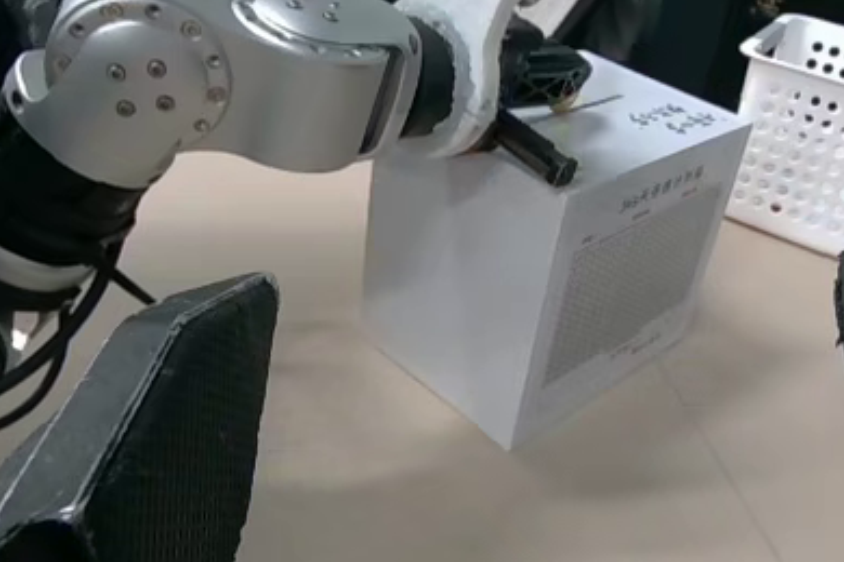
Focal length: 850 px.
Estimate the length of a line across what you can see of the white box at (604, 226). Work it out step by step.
Actual span ≈ 21.1 cm
Opposite edges: (374, 339), (738, 161)
Span in pixels = sqrt((738 - 374)^2 + (339 - 161)^2) = 405 px
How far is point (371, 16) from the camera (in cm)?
29.2
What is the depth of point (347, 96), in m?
0.277
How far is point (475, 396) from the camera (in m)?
0.402
